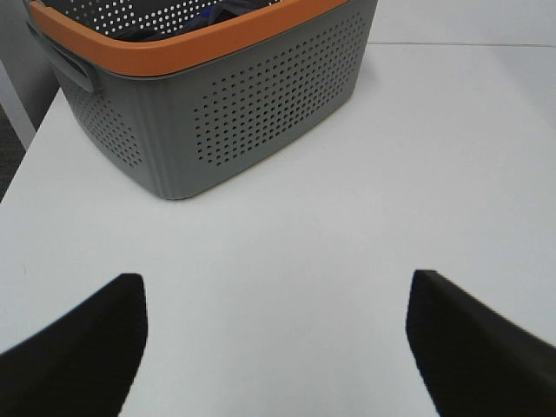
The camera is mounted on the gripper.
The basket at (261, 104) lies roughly 34.1 centimetres from the fingertips.
